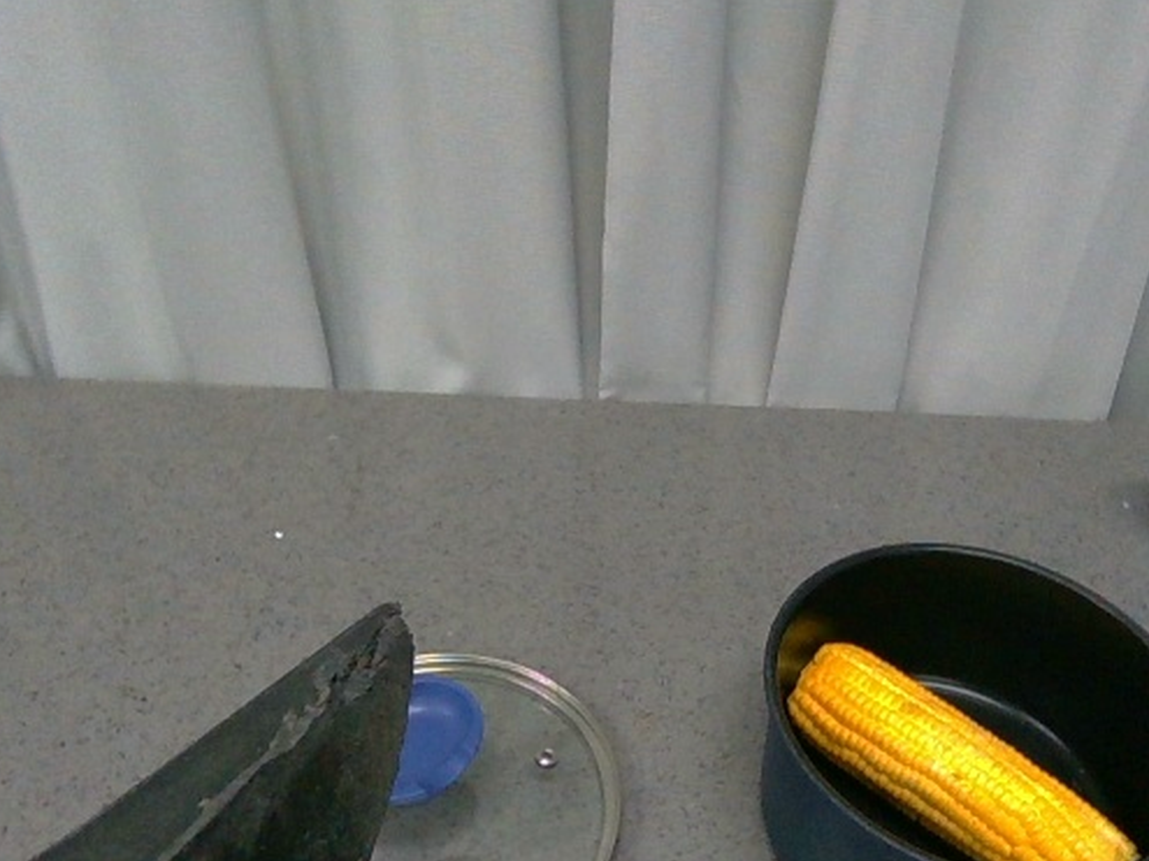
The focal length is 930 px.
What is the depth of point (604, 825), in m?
0.391
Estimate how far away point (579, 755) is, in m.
0.423
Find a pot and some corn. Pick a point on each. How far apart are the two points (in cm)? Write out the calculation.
Pot: at (1001, 634), depth ≈ 43.8 cm
Corn: at (873, 720), depth ≈ 37.3 cm
Gap in the image plane ≈ 7.6 cm
Depth gap = 43.8 − 37.3 = 6.5 cm
Total distance = √(gap in the image plane² + depth gap²) = √(7.6² + 6.5²) = 10.0 cm
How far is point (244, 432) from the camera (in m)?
0.621
